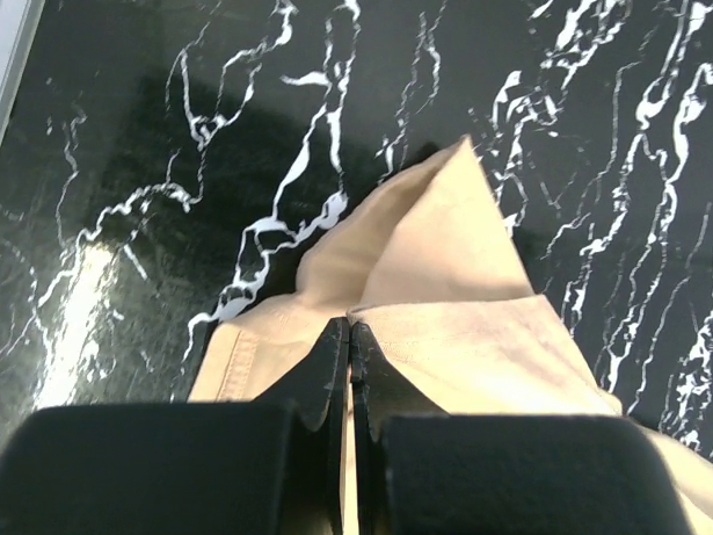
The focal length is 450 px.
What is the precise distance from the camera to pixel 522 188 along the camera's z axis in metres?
0.280

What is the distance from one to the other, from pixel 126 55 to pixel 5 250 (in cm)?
9.6

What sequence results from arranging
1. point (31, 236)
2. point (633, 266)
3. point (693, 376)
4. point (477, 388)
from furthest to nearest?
1. point (693, 376)
2. point (633, 266)
3. point (477, 388)
4. point (31, 236)

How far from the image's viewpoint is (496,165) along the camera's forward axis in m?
0.270

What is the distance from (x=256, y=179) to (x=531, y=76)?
0.578 ft

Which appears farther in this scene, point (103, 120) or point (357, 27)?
point (357, 27)

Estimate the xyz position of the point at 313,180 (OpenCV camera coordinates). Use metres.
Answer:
(-0.022, -0.044, 0.230)

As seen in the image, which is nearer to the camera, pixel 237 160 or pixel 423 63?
pixel 237 160

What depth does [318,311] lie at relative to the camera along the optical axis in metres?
0.222

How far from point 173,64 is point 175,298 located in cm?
10.5

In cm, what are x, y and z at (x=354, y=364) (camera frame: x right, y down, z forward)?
(-0.1, 2.3, 10.5)

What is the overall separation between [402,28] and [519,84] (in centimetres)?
8.1

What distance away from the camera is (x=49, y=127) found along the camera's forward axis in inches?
7.28

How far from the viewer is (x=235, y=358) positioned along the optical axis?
0.224m

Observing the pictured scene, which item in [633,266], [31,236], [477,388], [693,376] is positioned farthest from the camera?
[693,376]

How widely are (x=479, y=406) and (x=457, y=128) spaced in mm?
153

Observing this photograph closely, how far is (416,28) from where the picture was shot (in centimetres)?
23.8

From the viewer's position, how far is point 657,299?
34.6 centimetres

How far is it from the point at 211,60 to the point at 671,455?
1.491 ft

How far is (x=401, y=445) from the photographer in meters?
0.033

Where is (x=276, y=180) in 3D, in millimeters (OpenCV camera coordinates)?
(-39, -43, 223)

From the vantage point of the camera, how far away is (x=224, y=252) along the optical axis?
0.717ft
